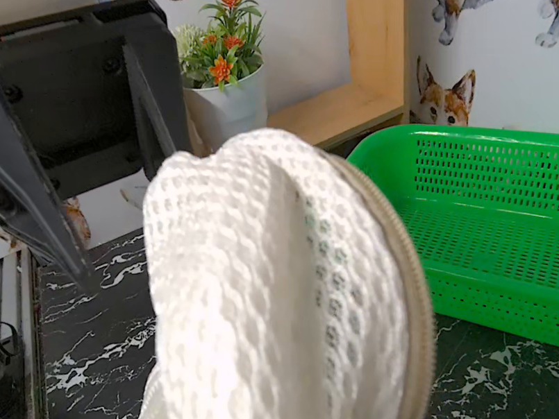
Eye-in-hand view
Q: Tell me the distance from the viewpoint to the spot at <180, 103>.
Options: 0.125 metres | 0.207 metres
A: 0.207 metres
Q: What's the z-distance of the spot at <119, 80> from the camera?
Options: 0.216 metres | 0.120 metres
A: 0.216 metres
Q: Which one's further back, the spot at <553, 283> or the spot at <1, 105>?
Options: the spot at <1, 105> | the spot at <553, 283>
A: the spot at <553, 283>
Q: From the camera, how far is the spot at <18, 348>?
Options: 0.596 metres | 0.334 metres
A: 0.596 metres
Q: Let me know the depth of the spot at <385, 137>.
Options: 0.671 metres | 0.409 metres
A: 0.671 metres
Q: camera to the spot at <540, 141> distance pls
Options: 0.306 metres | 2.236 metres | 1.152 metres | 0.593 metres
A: 0.593 metres
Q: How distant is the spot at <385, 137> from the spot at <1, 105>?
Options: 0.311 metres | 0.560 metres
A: 0.560 metres
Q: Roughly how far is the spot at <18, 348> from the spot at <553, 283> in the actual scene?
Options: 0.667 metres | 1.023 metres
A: 0.667 metres
